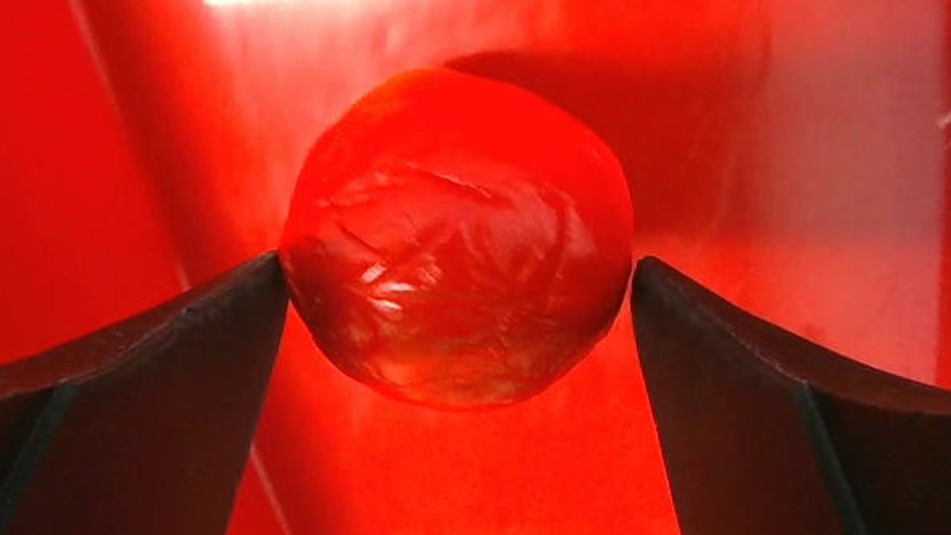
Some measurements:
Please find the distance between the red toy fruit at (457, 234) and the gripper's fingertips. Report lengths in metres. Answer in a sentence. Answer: The fingertips are 0.032 m from the red toy fruit at (457, 234).
